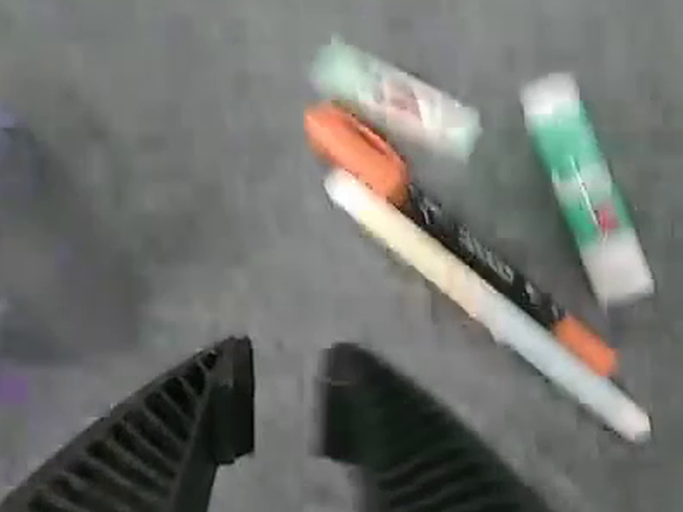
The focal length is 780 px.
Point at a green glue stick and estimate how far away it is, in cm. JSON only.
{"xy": [557, 124], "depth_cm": 27.3}
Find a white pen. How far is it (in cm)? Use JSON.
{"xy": [516, 331], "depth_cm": 26.9}
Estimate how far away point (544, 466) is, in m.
0.271
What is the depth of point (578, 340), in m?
0.271
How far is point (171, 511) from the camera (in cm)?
9.4
